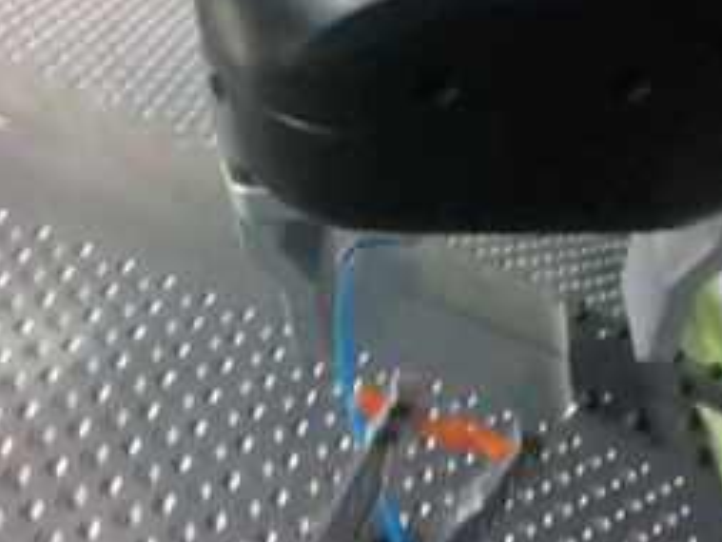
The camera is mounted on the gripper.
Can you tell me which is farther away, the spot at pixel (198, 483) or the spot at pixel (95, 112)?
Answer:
The farther one is the spot at pixel (95, 112).
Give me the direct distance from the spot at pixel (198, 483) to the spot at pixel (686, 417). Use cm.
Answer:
approx 29.6 centimetres
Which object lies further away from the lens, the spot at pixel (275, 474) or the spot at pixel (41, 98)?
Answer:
That's the spot at pixel (41, 98).
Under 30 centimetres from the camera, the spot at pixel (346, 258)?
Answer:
nope
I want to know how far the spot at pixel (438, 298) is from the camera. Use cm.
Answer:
About 49.3 centimetres.
